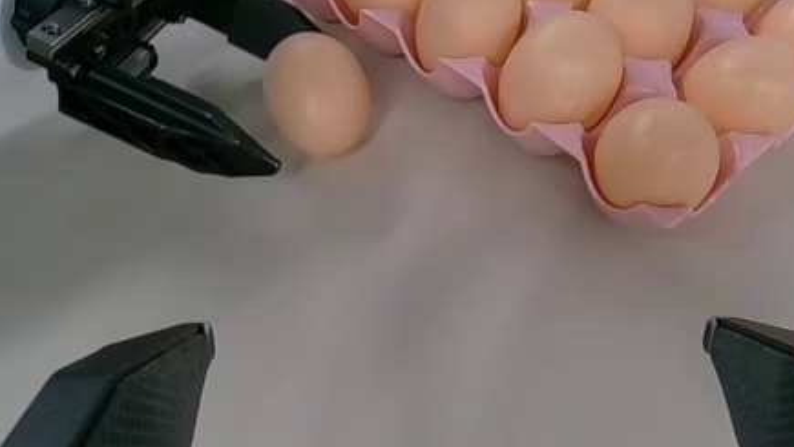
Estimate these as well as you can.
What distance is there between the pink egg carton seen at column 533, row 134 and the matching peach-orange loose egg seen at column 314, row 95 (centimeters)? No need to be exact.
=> Roughly 8 cm
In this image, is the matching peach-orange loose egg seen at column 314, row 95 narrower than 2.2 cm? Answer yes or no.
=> No
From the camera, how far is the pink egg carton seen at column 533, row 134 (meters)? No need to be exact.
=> Roughly 0.26 m
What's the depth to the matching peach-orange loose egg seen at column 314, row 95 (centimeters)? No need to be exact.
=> Roughly 26 cm
